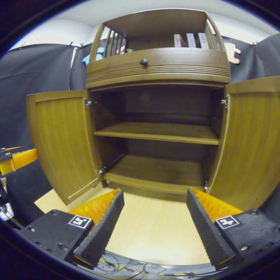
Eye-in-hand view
Q: how far away is the shoe cabinet at (158, 128) from the camera in this shot
A) 34.4 cm
B) 54.1 cm
C) 133.9 cm
D) 85.1 cm
A: B
Q: Could you estimate how far point (142, 153) is from the camera?
A) 171.6 cm
B) 82.4 cm
A: B
Q: how far apart point (193, 164) and the shoe cabinet at (158, 128)
A) 35.8 cm
B) 66.7 cm
C) 124.1 cm
A: A
Q: How far does point (56, 113) lie from the point of view of this shot?
A) 80.9 cm
B) 36.9 cm
A: B
Q: I want to know how far point (152, 226) is from point (150, 77).
A) 67.2 cm
B) 114.3 cm
A: A
